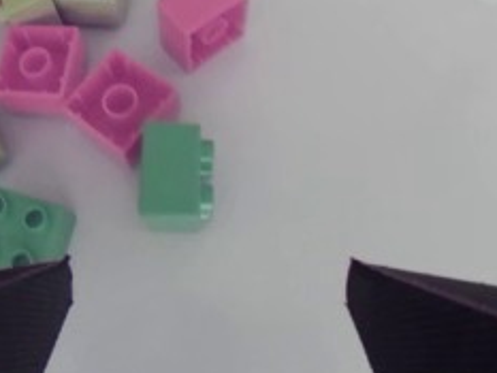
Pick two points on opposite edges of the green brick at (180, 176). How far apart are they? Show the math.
True size ≈ 2.4 cm
Edge pixels: (139, 176), (212, 176)
Apparent size = 212 - 139 = 73 px
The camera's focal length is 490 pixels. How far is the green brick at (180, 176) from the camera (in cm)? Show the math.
Depth = focal length × true size / apparent size = 490 × 2.4 / 73 = 16.1 cm
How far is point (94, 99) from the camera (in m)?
0.18
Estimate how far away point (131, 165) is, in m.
0.17
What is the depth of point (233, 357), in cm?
16.3
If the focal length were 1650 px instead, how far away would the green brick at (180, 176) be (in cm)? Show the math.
Depth = focal length × true size / apparent size = 1650 × 2.4 / 73 = 54.2 cm
